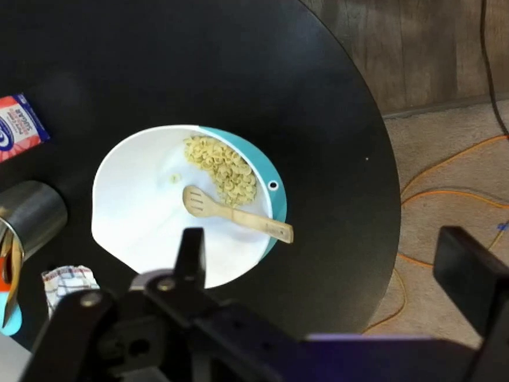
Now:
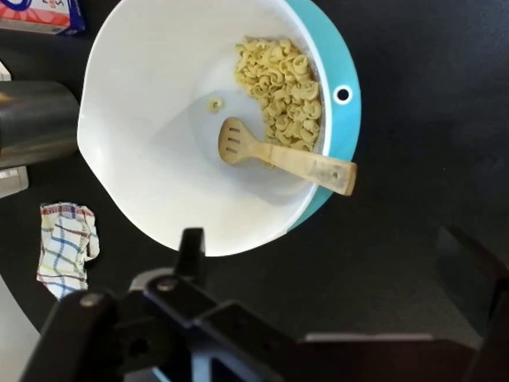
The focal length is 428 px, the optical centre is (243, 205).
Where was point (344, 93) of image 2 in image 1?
[274, 184]
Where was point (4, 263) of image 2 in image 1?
hidden
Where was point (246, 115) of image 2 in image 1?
[200, 182]
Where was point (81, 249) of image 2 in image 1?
hidden
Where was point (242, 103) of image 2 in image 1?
[194, 174]
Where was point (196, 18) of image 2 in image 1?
[158, 138]
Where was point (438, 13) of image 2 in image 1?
[308, 105]
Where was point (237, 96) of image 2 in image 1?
[189, 170]
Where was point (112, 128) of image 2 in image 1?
[115, 220]
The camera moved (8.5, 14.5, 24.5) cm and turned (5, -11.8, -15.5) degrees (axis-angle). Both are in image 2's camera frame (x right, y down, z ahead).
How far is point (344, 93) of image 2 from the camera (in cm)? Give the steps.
Same point in image 1: (274, 184)
Lens distortion: small
With the camera's turn undone = (274, 184) rotated by (-5, 11.8, 15.5) degrees = (364, 243)
Disparity in y = 243 - 93 = 150 px
Pixels from centre = 243 - 205 = 38 px
Depth = (focal length * move down - pixels from centre * move ahead) / disparity = (428 * 14.5 - 38 * 24.5) / 150 = (6206 - 931) / 150 = 5275 / 150 = 35.2 cm
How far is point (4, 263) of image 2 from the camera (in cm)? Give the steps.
Same point in image 1: hidden, so can't triangulate
Depth by eye ~ 93.7 cm
